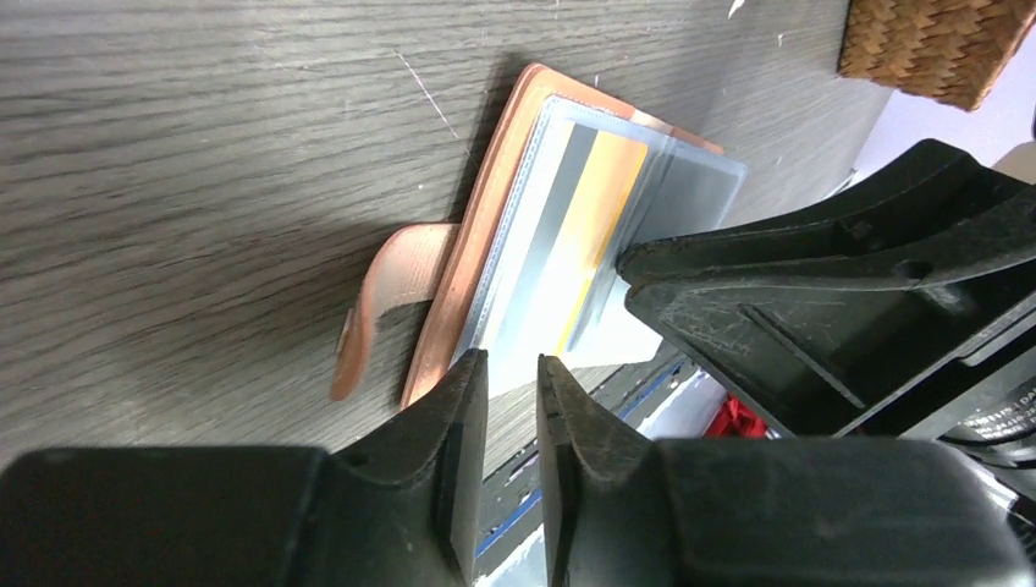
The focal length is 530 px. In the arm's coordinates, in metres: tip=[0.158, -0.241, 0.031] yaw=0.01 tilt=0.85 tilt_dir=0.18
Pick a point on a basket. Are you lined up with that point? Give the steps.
Basket: at (930, 48)
Where the gripper would land if lowered vertically: (478, 339)
Offset right in the image ≈ 0.294 m
Offset up in the image ≈ 0.022 m
Image right, in the arm's axes = (cos(yaw), sin(yaw)) = (cos(0.01), sin(0.01)) = (1.000, 0.010)
Image up, in the arm's axes = (-sin(yaw), cos(yaw)) = (-0.010, 1.000)
Move = offset right * image right + offset up * image up = 0.294 * (1.000, 0.010) + 0.022 * (-0.010, 1.000) = (0.294, 0.025) m
New position = tip + move = (0.158, -0.241) + (0.294, 0.025) = (0.452, -0.216) m
Distance to move = sqrt(0.294^2 + 0.025^2) = 0.295 m
Lined up (within 0.02 m)? 0.295 >= 0.02, so no
